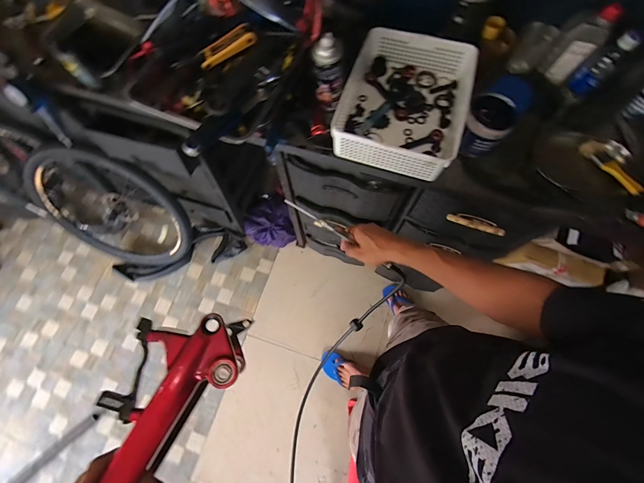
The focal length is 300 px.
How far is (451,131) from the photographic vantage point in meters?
0.658

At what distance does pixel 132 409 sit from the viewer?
0.296 m

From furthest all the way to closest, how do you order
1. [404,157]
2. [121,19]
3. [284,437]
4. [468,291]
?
[284,437] → [121,19] → [404,157] → [468,291]

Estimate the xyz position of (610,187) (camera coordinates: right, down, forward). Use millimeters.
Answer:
(634, -118, 658)

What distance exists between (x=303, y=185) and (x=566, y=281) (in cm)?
90.3

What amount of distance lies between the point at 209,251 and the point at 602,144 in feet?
4.946

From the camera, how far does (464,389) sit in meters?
0.305

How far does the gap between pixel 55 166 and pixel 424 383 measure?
1.742m

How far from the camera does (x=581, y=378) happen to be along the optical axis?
208mm

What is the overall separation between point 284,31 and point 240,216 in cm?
81.5

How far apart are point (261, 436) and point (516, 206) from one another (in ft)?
4.201

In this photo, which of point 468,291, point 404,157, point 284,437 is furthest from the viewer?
point 284,437

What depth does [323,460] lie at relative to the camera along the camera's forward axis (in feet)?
4.068

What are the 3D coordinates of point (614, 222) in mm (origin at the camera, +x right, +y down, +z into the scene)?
(603, -40, 617)

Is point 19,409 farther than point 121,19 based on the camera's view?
Yes

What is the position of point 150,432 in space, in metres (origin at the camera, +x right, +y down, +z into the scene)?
(-0.167, 0.186, 0.290)

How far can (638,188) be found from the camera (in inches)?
24.33

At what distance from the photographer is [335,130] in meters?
0.594

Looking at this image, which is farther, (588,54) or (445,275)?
(588,54)

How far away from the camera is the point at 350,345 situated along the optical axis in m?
1.371

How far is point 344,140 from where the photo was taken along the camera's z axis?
0.601 m

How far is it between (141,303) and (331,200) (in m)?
1.178

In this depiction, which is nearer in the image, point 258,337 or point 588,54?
point 588,54
